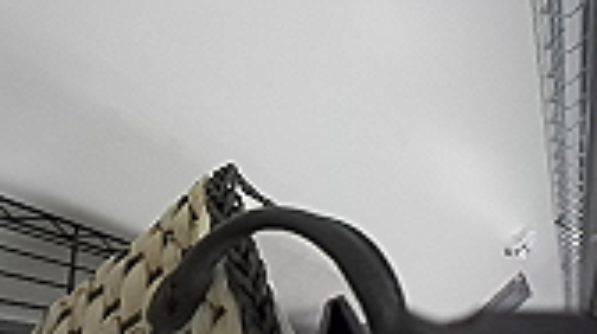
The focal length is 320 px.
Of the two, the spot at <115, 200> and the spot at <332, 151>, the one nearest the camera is the spot at <115, 200>.
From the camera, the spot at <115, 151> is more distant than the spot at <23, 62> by 8.9cm.
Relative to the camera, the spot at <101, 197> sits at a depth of 44.8cm.
